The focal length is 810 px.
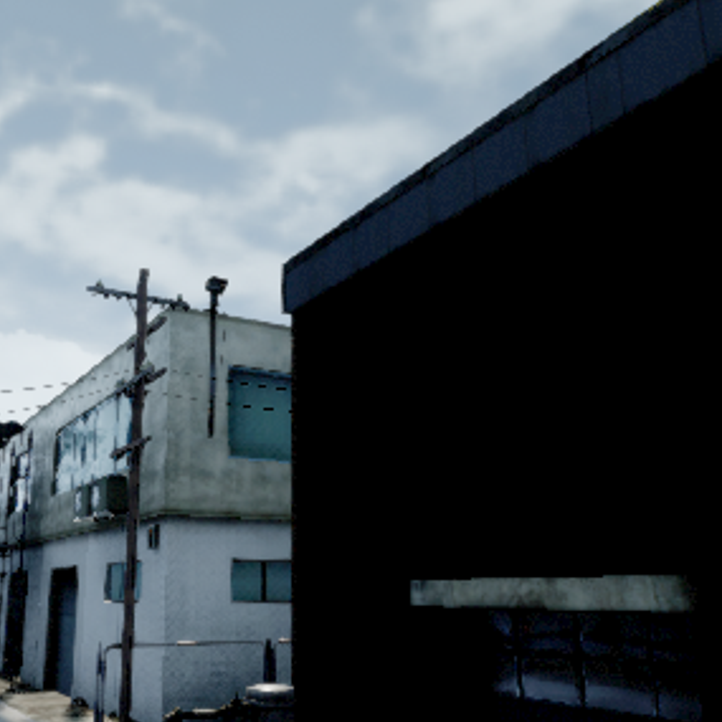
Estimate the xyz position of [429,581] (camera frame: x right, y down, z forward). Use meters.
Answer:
(0.55, 1.95, 7.17)

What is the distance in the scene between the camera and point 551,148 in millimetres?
4805

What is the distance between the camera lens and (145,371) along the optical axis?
15.9m

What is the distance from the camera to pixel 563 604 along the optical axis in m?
5.97

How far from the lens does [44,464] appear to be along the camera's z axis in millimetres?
28491

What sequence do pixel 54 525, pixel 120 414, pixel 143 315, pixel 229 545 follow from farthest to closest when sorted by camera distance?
pixel 54 525, pixel 120 414, pixel 229 545, pixel 143 315

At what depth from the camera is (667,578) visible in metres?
5.36

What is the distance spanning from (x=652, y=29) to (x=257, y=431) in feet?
55.7

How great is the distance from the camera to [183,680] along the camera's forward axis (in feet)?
58.1

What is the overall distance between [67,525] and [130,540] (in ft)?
34.9

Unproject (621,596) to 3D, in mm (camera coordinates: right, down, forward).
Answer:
(1684, 1584, 5603)

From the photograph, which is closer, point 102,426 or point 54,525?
point 102,426

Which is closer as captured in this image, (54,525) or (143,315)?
(143,315)

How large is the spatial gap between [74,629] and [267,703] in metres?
11.5

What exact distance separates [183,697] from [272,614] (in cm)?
289

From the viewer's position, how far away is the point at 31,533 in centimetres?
2880

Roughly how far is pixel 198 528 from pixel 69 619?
9405mm

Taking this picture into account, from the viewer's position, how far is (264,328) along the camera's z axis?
69.1 feet

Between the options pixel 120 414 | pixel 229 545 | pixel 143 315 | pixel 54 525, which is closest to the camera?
pixel 143 315

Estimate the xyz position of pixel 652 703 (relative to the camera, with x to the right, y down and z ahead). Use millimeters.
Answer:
(1987, 2414, 5909)

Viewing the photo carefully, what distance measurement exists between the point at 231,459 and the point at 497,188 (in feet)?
50.6

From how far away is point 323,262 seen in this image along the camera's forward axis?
6.73 metres
